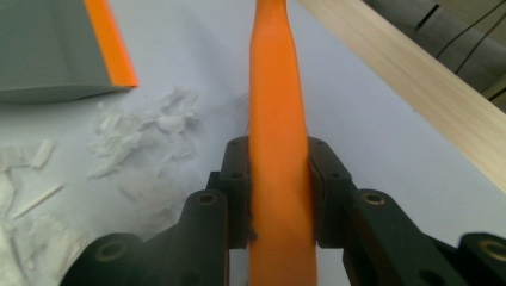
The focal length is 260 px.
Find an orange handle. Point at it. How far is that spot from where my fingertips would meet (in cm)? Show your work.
Where the fingertips would meet: at (273, 157), depth ≈ 11.2 cm
Orange handle: at (282, 250), depth ≈ 7.6 cm
Ahead = object depth - fingertip depth = 7.6 - 11.2 = -3.6 cm
Right of the fingertips ≈ 0.0 cm
Down from the fingertips ≈ 2.5 cm
Total distance = sqrt(ahead^2 + right^2 + down^2) = sqrt((-3.6)^2 + 0.0^2 + 2.5^2) = 4.4 cm
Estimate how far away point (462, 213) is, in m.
0.164
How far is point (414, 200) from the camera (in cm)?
16.5
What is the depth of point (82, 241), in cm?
13.3
